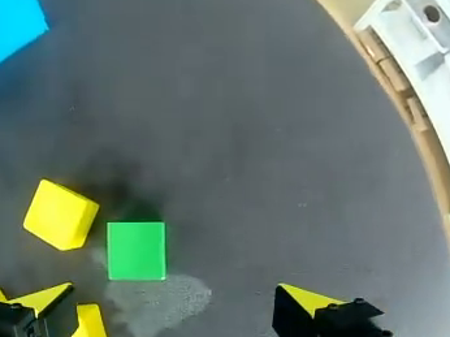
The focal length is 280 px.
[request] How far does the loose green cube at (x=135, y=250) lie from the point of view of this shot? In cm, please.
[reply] 13.3 cm or so.
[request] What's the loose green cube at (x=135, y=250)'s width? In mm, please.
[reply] Around 30 mm across.
